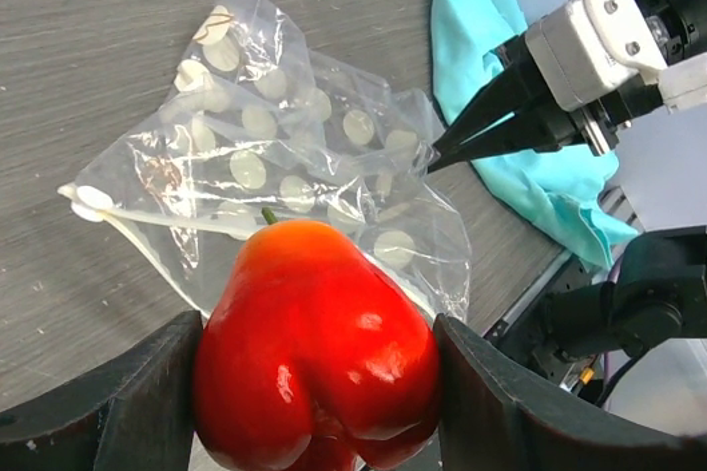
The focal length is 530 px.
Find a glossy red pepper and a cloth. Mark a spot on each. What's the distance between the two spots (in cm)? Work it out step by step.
Glossy red pepper: at (316, 373), depth ≈ 11.2 cm
Cloth: at (553, 189), depth ≈ 54.0 cm
Difference across the image ≈ 26.2 cm
Depth difference = 54.0 - 11.2 = 42.8 cm
Straight-line distance = √(difference across the image² + depth difference²) = √(26.2² + 42.8²) = 50.2 cm
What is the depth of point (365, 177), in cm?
39.3
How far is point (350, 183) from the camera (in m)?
0.388
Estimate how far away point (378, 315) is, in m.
0.118
